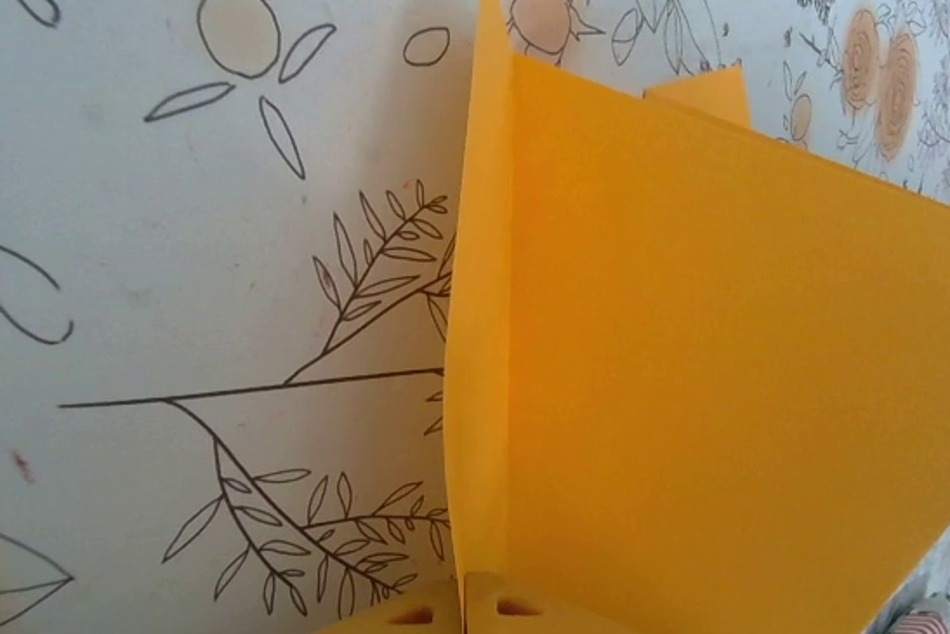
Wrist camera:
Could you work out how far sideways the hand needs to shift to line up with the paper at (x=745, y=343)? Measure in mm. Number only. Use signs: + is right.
37
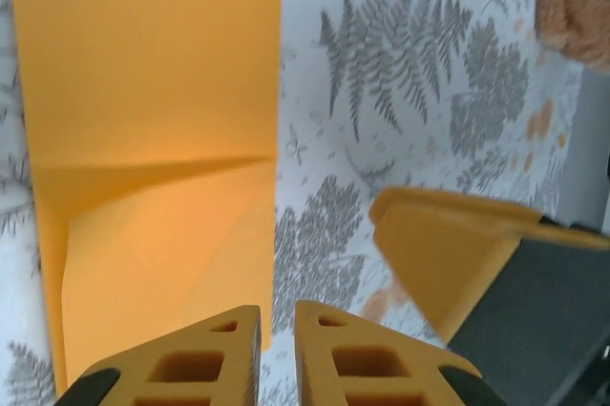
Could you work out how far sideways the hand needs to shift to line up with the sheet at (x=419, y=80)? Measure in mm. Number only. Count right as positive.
88
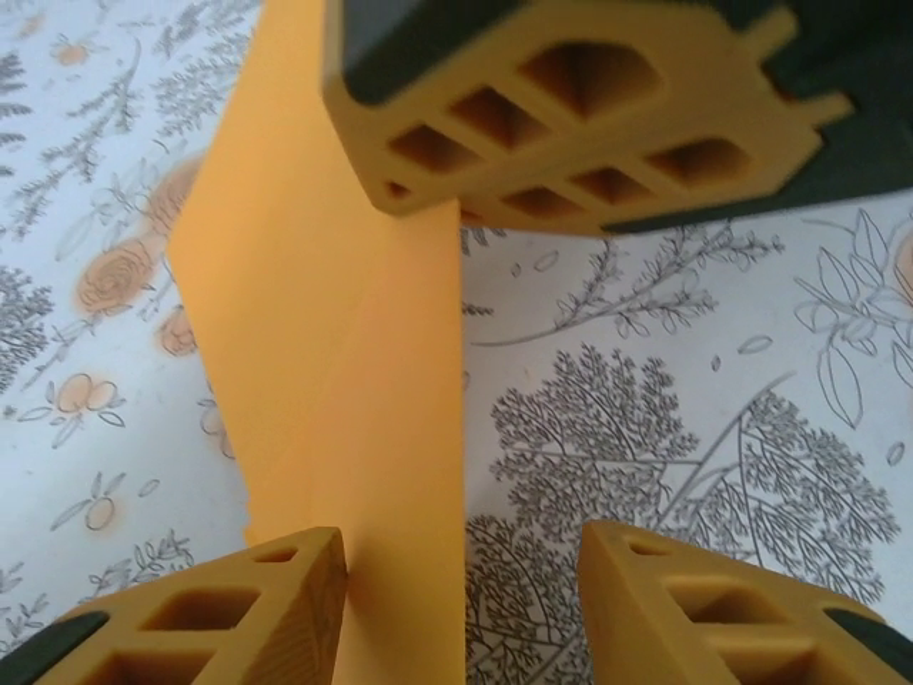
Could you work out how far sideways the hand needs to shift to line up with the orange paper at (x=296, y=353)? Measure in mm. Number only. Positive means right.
-39
